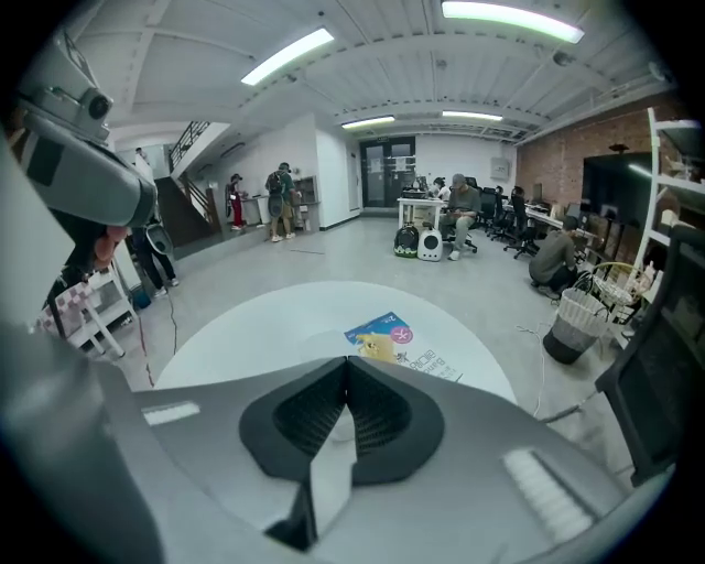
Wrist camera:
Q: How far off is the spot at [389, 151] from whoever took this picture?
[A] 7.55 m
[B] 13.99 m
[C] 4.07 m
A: C
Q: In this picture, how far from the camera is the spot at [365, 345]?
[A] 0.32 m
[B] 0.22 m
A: B
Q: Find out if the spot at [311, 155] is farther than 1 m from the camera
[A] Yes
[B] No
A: A
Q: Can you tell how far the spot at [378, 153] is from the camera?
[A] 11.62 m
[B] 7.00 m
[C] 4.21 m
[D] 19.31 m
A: C
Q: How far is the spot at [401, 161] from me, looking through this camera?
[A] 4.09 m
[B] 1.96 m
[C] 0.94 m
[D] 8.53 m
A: A
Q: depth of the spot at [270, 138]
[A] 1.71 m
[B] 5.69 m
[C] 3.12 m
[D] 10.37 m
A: C
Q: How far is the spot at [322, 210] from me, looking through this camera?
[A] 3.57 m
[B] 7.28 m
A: A
